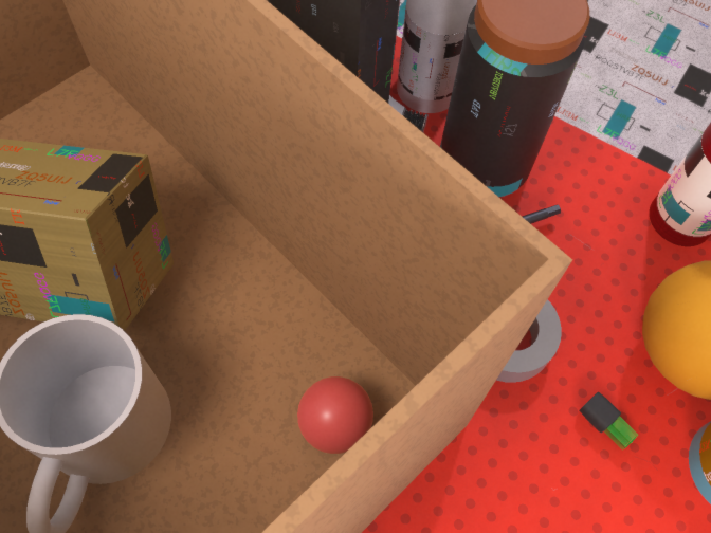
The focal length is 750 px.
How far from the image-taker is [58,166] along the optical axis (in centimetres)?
40.6

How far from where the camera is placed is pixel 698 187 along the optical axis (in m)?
0.453

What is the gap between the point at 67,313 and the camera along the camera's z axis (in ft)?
1.357

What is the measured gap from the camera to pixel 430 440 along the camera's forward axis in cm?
32.9

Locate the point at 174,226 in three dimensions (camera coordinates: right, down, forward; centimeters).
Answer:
(-12.0, -2.6, 49.7)

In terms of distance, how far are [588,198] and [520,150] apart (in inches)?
3.42

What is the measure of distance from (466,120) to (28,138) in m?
0.303

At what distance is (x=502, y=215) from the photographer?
256 millimetres

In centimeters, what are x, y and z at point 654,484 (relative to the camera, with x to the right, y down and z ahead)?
(17.5, 12.8, 43.3)

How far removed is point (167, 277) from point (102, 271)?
96 mm

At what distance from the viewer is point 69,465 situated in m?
0.378

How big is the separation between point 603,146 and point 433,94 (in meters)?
0.131

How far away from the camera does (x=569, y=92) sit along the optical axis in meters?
1.583

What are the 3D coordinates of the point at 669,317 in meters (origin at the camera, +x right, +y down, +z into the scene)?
(0.178, 0.029, 0.419)

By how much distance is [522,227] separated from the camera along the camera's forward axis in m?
0.254

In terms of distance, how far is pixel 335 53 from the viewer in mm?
399
